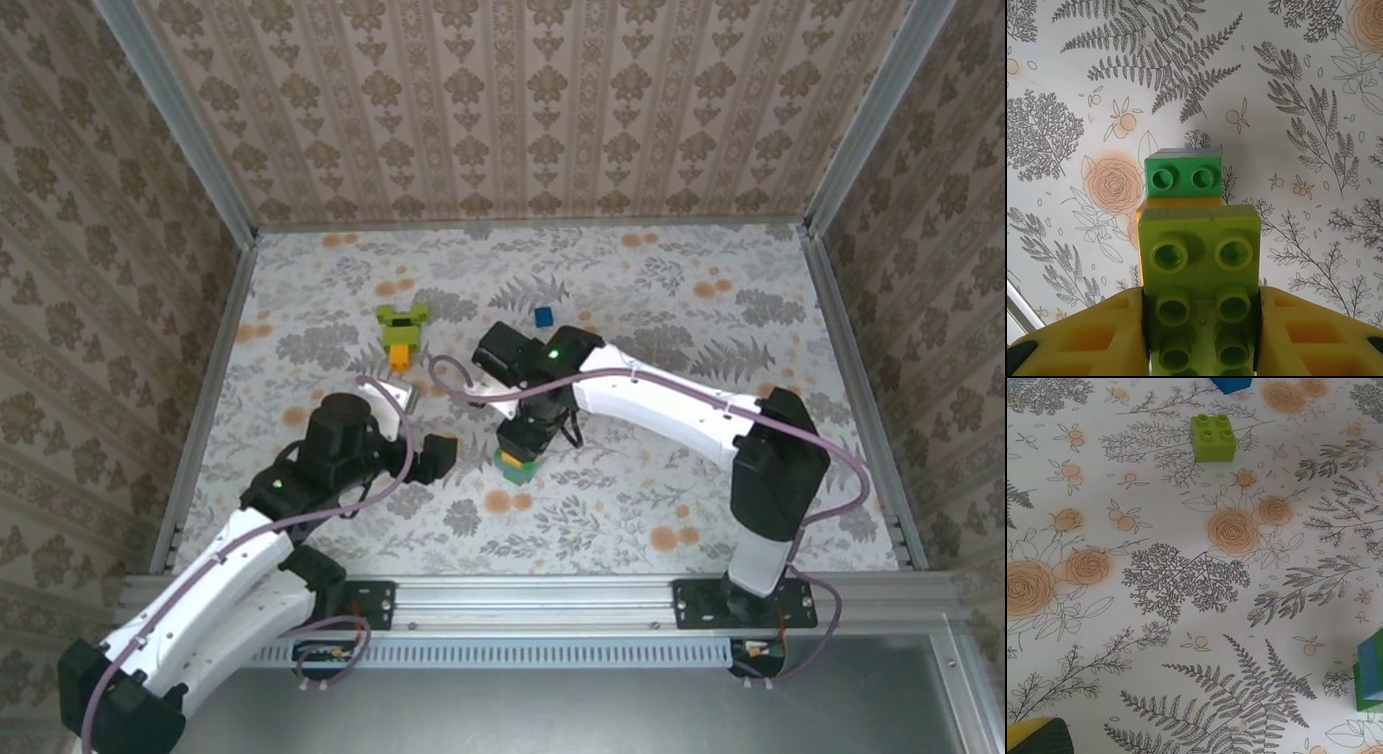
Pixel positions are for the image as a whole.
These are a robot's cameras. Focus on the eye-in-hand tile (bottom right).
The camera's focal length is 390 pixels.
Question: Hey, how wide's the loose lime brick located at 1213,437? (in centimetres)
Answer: ~3.6 centimetres

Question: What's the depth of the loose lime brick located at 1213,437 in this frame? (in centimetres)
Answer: ~30.4 centimetres

